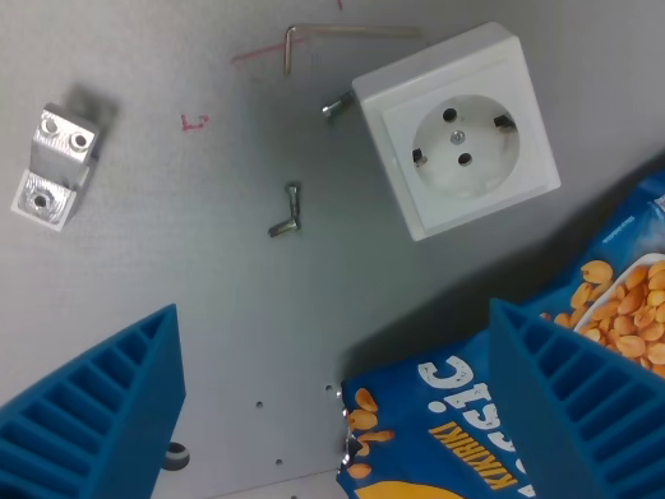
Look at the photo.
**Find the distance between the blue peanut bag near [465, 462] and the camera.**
Roughly 14.3 inches

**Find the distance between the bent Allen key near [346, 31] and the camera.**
Roughly 12.8 inches

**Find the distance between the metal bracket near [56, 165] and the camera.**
Roughly 12.6 inches

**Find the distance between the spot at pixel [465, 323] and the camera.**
Roughly 15.1 inches

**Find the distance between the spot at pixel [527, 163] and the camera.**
Roughly 11.7 inches

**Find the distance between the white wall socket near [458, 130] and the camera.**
Roughly 12.2 inches

